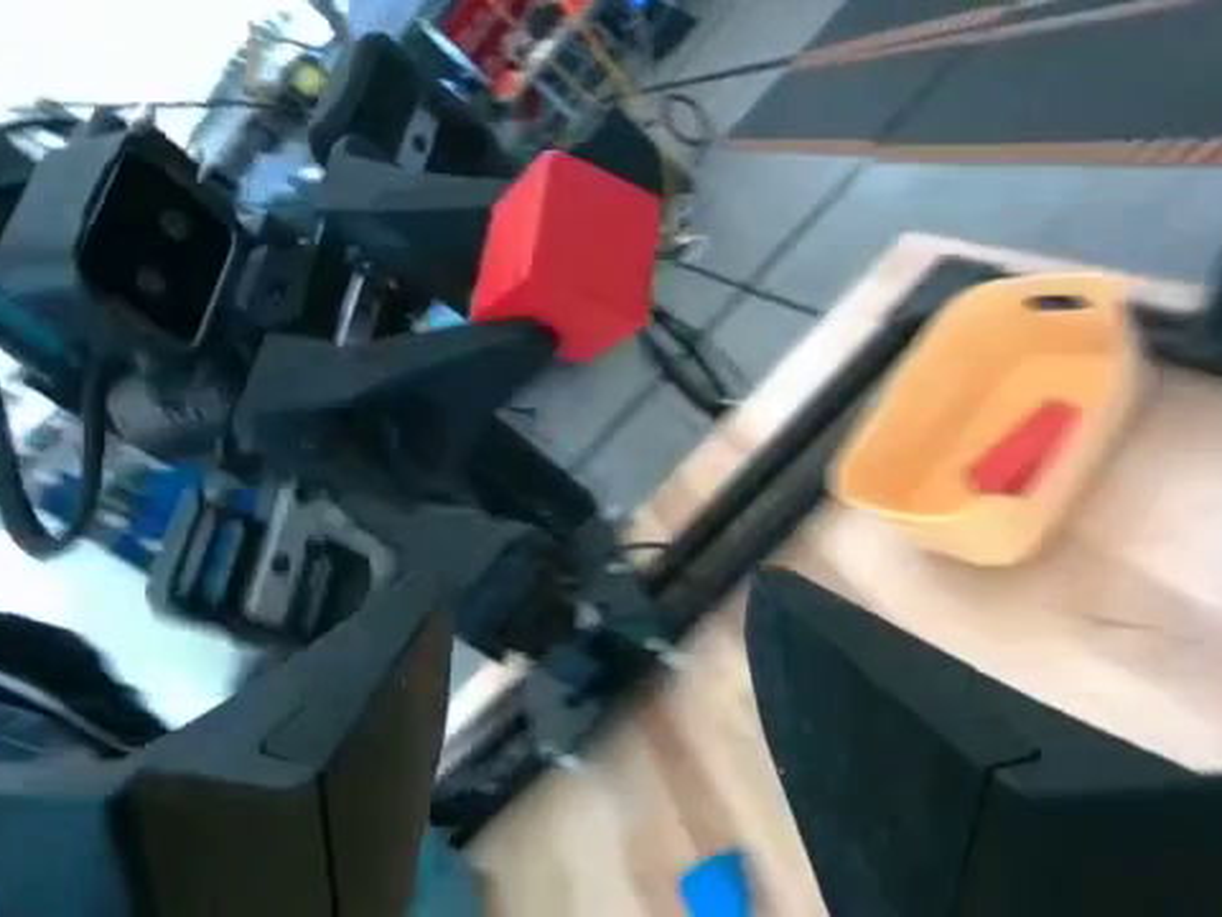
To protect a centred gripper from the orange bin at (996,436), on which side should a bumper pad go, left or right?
right

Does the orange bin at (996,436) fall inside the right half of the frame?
yes

